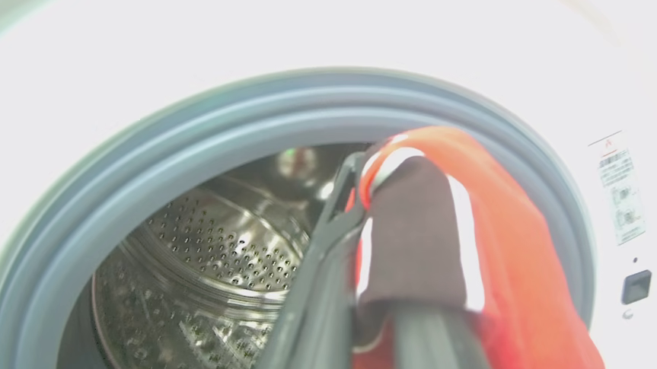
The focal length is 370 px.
Input: what is distance between the perforated steel drum seen at x=201, y=281 and the point at x=558, y=81
Output: 584 mm
Input: What's the z-distance of the perforated steel drum seen at x=201, y=281 from the camera?
Output: 628 mm
Input: I'm wondering how far the point at x=112, y=163 is from the point at x=505, y=85.
Output: 178 mm
Input: checking depth order, the point at x=505, y=85 or the point at x=56, y=363 nearer the camera?
Output: the point at x=505, y=85
Input: What depth does the camera see the point at x=558, y=81 at?
Output: 174 mm
Input: Estimate how far from the lens the point at x=283, y=249 is.
Output: 636 mm
Input: Next, the distance between the point at x=213, y=200 and the point at x=656, y=192.
Output: 532 mm
